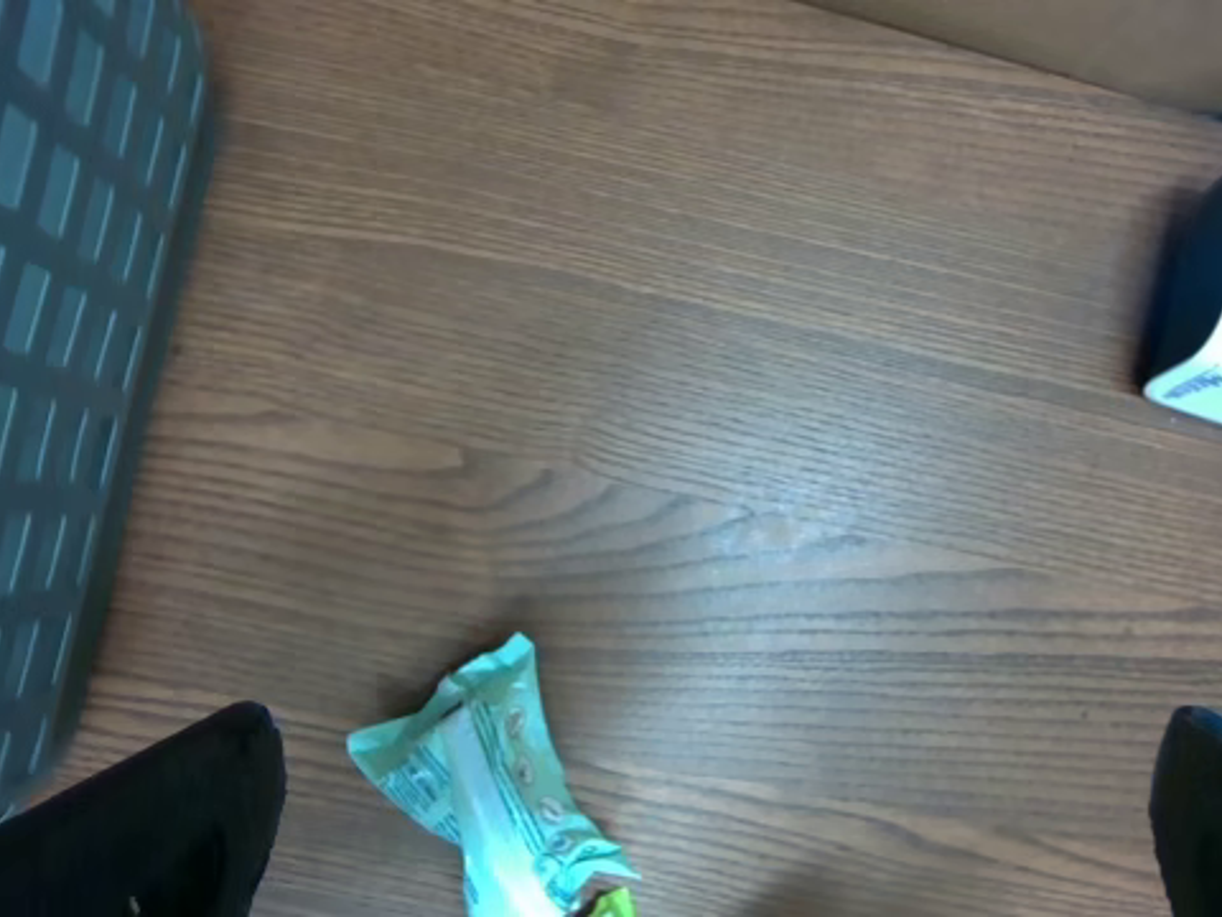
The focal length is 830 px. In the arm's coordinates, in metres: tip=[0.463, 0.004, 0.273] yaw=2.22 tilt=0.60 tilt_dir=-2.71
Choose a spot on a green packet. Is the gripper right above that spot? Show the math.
Green packet: at (462, 762)
Spot straight below the gripper: (610, 615)
Gap right in the picture: about -0.056 m
Gap up in the picture: about -0.053 m
Picture right, in the arm's axes = (cos(yaw), sin(yaw)) = (cos(2.22), sin(2.22)) = (-0.605, 0.797)
Picture up, in the arm's axes = (-sin(yaw), cos(yaw)) = (-0.797, -0.605)
Move = gap right * picture right + gap up * picture up = -0.056 * (-0.605, 0.797) + (-0.053) * (-0.797, -0.605) = (0.076, -0.013) m
New position = tip + move = (0.463, 0.004) + (0.076, -0.013) = (0.539, -0.009) m
Length of the move = sqrt(0.076^2 + (-0.013)^2) = 0.077 m
Lined up (within 0.02 m)? 0.077 >= 0.02, so no
